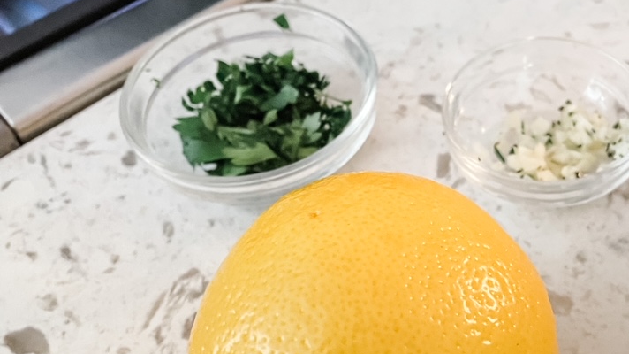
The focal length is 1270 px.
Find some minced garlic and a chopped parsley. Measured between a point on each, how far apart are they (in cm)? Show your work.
Minced garlic: pixel (562, 143), depth ≈ 35.6 cm
Chopped parsley: pixel (258, 115), depth ≈ 35.9 cm
Gap in the image plane ≈ 8.6 cm
Depth gap = 35.9 - 35.6 = 0.3 cm
Distance = √(gap in the image plane² + depth gap²) = √(8.6² + 0.3²) = 8.6 cm
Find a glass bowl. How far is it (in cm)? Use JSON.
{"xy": [233, 46], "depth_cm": 39.7}
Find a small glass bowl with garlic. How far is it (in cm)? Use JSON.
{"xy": [546, 120], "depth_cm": 37.3}
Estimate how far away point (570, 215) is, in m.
0.347
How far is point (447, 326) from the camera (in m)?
0.265
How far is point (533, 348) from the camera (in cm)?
27.4
